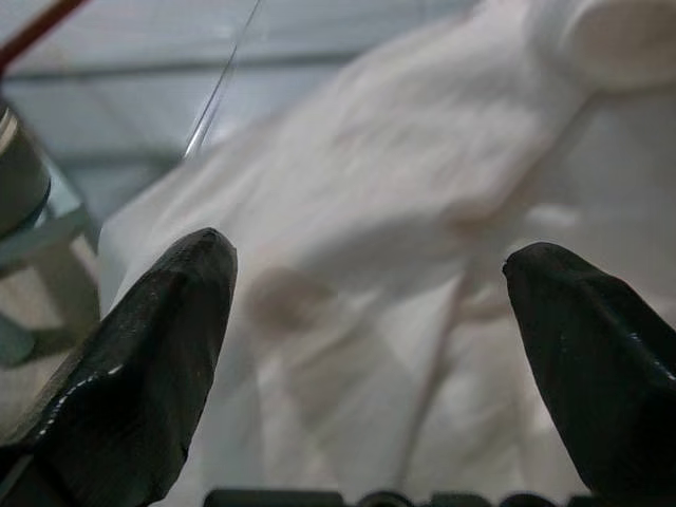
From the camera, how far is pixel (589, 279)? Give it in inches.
~3.0 inches

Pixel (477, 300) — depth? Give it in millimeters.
~131 millimeters

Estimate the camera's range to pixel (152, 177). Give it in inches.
~7.2 inches

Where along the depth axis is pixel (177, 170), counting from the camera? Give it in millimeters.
~186 millimeters

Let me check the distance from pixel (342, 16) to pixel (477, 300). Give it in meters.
~0.223 meters

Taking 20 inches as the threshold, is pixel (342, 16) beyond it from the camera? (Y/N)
N

